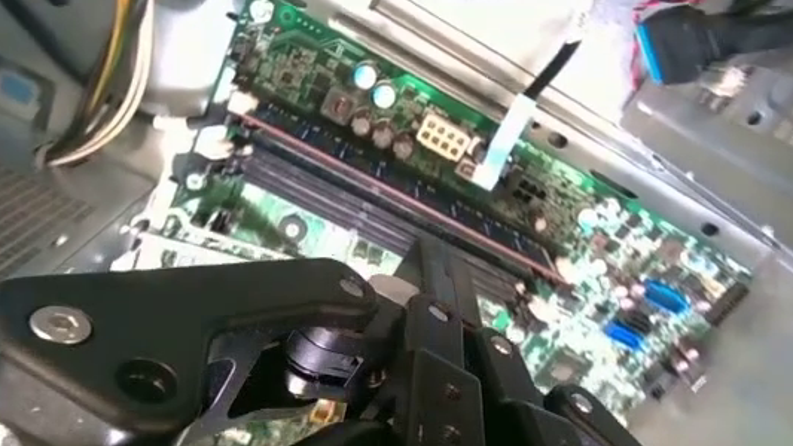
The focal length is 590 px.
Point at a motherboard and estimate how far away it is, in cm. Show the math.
Pixel: (612, 299)
Edge pixels: (206, 130), (704, 357)
Apparent size = √((704 − 206)² + (357 − 130)²) = 547 px
Actual size ≈ 24.1 cm
Distance = focal length × actual size ÷ apparent size = 590 × 24.1 ÷ 547 = 26.0 cm
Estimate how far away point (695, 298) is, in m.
0.267
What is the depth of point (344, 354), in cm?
11.1
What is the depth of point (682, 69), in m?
0.187
